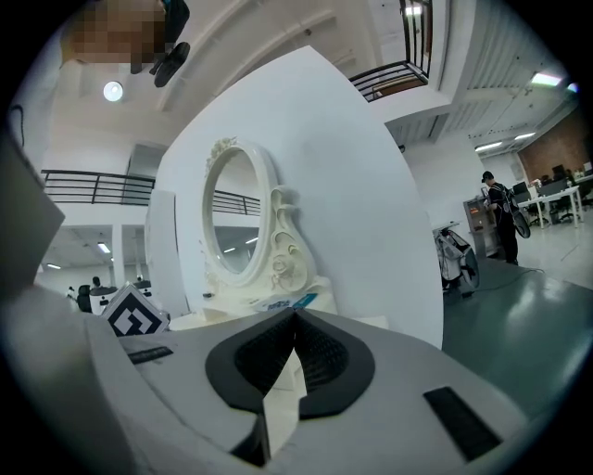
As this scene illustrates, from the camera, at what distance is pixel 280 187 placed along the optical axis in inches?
15.44

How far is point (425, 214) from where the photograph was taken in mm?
261

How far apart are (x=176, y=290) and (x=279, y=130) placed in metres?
1.45

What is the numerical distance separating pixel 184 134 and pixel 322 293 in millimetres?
2168

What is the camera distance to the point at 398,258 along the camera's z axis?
0.29m

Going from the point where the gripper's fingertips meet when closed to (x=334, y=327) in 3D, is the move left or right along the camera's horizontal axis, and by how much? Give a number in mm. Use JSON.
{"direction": "right", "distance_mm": 30}

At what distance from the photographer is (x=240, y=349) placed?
55 mm

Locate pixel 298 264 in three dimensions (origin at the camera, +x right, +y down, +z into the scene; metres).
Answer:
(0.003, 0.079, 0.377)

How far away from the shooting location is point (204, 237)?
2.113ft

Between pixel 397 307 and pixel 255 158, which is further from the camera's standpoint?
pixel 255 158

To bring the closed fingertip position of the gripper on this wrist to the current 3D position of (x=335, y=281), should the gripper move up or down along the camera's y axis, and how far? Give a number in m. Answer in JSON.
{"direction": "down", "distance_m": 0.074}

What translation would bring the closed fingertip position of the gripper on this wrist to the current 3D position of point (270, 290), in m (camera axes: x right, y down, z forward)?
(-0.083, 0.125, 0.326)

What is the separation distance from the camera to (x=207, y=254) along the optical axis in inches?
25.00

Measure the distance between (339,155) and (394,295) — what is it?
40.7 centimetres

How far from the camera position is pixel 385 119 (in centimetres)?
149.3

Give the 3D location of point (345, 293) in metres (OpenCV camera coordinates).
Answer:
(0.131, 0.159, 0.359)

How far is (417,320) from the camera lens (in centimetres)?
25.9

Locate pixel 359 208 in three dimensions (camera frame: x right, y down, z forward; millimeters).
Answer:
(162, -72, 342)

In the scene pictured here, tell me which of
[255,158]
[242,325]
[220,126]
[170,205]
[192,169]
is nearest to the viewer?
[242,325]

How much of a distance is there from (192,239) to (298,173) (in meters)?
0.90

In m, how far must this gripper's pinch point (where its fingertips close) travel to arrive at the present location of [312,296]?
0.26

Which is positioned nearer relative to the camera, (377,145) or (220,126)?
(377,145)

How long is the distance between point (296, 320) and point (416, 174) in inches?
120.00

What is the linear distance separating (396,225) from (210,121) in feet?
4.43

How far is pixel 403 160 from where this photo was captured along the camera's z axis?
28.0 centimetres

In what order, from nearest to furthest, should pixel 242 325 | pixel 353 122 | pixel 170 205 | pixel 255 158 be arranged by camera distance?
pixel 242 325 < pixel 353 122 < pixel 255 158 < pixel 170 205
